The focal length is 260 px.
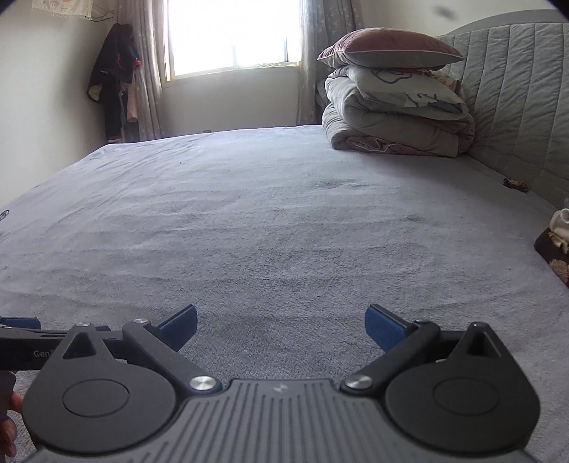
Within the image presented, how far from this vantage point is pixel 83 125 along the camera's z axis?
5.634ft

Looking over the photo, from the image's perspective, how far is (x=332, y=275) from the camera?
278 millimetres

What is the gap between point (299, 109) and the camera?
2.171 m

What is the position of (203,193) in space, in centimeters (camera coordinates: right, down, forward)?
(-15.6, -9.7, 51.8)

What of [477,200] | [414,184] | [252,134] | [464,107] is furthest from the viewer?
[252,134]

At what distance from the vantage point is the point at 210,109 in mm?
2231

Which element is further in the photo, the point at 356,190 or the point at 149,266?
the point at 356,190

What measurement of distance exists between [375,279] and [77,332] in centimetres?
26.3

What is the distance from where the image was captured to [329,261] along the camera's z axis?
11.88 inches

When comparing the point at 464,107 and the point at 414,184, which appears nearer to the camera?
the point at 414,184

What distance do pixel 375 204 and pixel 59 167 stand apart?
2.301 m

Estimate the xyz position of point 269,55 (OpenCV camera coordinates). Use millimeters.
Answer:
(-108, -1773, 2070)

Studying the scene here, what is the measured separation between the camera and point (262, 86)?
213.0cm

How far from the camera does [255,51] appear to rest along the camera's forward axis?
6.707 feet

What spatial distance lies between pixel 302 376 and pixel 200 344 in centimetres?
8.9

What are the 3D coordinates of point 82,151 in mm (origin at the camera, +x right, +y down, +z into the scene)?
(-1763, -807, 1768)

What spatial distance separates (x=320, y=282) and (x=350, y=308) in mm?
46

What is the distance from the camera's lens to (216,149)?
3.030 ft

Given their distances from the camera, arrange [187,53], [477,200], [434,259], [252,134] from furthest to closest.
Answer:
[187,53]
[252,134]
[477,200]
[434,259]

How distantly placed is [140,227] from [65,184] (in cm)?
76.6

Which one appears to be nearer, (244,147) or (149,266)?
(149,266)

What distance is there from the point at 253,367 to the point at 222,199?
1.168ft

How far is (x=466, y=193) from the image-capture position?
46.1 cm
